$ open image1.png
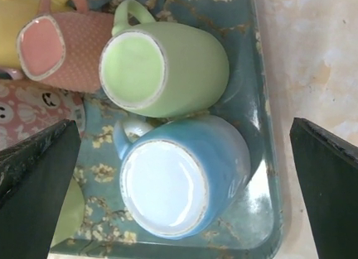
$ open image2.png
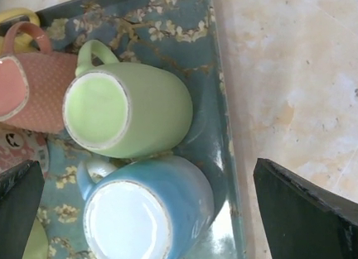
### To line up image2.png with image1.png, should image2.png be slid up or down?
up

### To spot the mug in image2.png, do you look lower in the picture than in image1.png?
yes

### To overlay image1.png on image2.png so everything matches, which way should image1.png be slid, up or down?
down

